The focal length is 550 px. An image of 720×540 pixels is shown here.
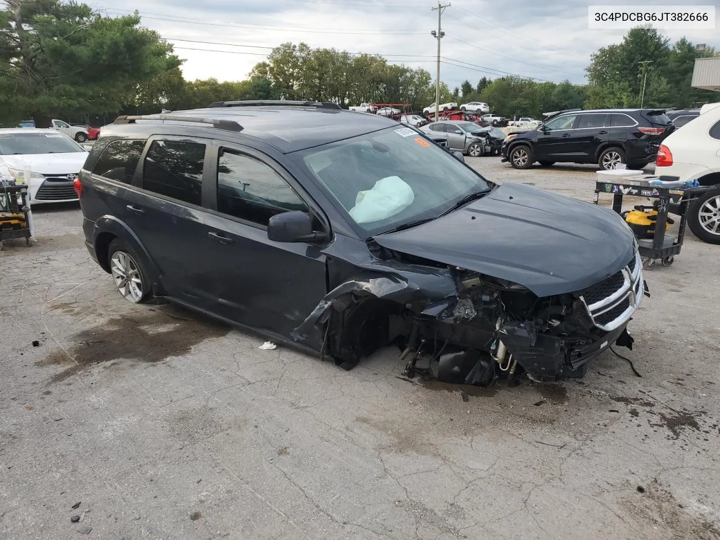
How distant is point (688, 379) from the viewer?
3703mm

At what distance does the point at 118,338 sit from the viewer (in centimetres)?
484

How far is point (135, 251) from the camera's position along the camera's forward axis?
5121mm

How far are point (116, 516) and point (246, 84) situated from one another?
67.7 m

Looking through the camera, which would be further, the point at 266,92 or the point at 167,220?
the point at 266,92

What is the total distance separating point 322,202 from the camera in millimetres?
3695

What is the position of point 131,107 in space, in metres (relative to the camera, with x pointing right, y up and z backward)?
(-21.54, 15.32, -52.19)

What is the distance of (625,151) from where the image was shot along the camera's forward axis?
15.0 metres

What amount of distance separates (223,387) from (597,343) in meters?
2.47

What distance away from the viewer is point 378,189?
3.95 m

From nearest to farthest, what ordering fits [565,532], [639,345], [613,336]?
1. [565,532]
2. [613,336]
3. [639,345]

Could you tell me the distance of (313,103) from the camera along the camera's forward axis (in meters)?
5.64

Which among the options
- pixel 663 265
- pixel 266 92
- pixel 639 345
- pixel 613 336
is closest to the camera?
pixel 613 336

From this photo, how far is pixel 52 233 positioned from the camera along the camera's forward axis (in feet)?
30.5

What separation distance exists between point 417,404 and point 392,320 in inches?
24.0

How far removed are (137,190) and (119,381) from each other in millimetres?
1801

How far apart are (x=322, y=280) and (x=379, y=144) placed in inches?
53.8

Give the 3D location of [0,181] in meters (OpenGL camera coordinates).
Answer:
(-5.20, 1.28, -8.00)

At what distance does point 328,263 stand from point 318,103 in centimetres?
264

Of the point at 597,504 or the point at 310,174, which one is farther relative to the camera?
the point at 310,174

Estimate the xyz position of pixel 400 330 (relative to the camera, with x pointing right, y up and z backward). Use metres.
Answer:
(0.28, -0.42, -3.83)

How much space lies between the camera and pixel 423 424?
3.30m

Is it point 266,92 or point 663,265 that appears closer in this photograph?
point 663,265
